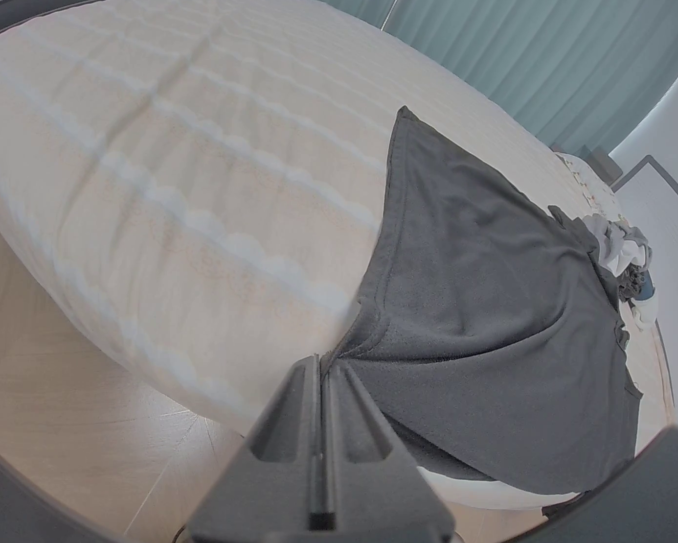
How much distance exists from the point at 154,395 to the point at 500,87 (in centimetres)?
196.5

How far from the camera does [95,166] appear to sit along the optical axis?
0.115 metres

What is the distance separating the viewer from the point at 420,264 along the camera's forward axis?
186 millimetres

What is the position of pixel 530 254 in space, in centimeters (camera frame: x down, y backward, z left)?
(-1.4, -27.1, -23.5)

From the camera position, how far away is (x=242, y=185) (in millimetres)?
160

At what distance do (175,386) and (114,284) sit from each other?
64mm

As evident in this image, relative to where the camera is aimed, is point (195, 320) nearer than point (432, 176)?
Yes

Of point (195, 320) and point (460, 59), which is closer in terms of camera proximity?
point (195, 320)

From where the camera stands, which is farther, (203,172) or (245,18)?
(245,18)

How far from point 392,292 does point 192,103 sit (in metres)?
0.231

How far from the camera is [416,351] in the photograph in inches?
5.95

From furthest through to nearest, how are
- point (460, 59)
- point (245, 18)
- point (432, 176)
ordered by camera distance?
1. point (460, 59)
2. point (245, 18)
3. point (432, 176)

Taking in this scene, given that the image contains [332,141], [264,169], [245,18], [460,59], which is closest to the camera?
[264,169]

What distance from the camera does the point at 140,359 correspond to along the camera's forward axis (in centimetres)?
11.6

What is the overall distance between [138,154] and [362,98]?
29.5cm

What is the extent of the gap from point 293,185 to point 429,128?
0.836ft

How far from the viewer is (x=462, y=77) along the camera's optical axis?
3.733 ft

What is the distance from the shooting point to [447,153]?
0.302 meters

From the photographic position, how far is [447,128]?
1.267 ft

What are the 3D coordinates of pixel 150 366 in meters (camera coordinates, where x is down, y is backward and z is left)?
(0.056, -0.116, 0.101)

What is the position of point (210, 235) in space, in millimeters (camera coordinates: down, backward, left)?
(-20, -137, 75)

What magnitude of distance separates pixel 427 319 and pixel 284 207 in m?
0.122

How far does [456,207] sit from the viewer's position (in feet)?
0.795
